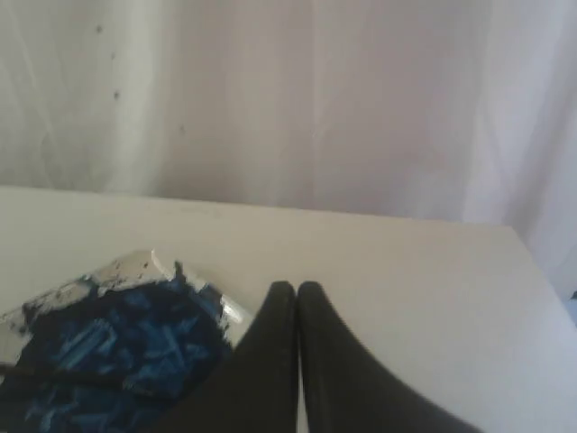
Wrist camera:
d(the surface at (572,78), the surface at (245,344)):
67.3 cm
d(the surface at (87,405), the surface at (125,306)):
11.7 cm
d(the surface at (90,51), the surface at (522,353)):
70.8 cm
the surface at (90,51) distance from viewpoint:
69.3 cm
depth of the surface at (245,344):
8.6 cm
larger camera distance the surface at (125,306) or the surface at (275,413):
The surface at (125,306)
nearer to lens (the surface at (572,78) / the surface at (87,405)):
The surface at (87,405)
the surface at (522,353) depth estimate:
46.5 cm
